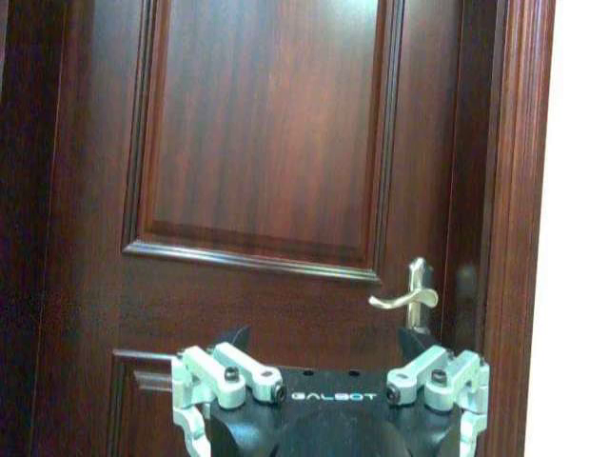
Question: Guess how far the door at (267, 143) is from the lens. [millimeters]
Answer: 535 mm

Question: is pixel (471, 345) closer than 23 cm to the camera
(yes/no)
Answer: No

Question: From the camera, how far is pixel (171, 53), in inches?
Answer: 20.6 in

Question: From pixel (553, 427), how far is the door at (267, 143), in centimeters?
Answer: 56.2 cm

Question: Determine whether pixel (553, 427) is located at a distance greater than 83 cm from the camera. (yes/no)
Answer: No

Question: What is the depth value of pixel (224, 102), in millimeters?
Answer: 529 mm

